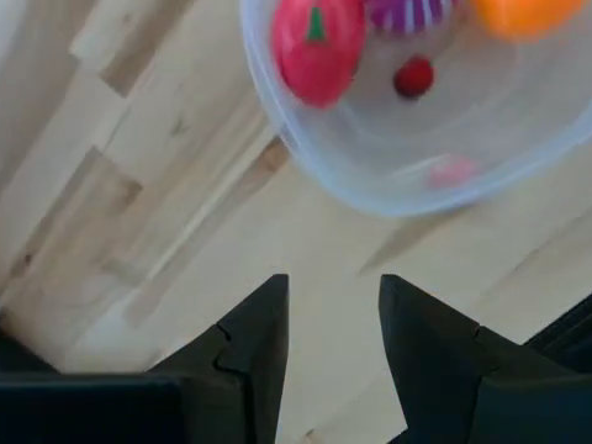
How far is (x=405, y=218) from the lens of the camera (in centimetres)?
26.2

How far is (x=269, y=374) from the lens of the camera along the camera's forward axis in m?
0.073

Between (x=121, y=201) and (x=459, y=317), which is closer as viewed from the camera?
(x=459, y=317)

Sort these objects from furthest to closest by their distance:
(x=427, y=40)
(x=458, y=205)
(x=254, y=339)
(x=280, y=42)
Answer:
(x=458, y=205) → (x=427, y=40) → (x=280, y=42) → (x=254, y=339)

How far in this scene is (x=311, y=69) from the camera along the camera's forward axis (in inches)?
7.73

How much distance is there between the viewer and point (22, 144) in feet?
0.906

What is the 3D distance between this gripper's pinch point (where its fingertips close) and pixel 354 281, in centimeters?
17.6

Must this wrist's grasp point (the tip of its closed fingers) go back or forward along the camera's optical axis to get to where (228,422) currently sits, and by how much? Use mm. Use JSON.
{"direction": "back", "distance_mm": 61}

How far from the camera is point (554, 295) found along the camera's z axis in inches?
10.52

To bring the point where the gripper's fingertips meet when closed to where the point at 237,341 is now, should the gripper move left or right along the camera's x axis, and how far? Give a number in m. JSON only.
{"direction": "left", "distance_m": 0.023}

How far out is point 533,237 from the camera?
0.840 feet

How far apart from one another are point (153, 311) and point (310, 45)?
226 millimetres

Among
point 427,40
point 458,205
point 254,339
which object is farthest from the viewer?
point 458,205

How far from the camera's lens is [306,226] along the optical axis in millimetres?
272

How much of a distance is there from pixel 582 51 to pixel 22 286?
0.414 metres

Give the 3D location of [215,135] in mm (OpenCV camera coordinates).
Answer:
(-52, -56, 259)

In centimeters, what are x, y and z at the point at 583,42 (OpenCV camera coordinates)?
(16.1, -10.0, 21.8)

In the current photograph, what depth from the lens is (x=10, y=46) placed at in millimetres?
255

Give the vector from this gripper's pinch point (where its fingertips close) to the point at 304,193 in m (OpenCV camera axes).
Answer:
(-0.007, -0.039, 0.156)

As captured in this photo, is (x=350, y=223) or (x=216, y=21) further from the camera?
(x=350, y=223)

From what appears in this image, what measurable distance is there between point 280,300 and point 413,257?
0.202 metres

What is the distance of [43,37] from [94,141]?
0.067 m

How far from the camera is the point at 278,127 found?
25.3 cm

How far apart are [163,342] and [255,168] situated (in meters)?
0.161

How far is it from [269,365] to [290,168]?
0.198 meters

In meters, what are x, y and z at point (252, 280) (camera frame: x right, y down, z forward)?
(-0.032, 0.042, 0.290)
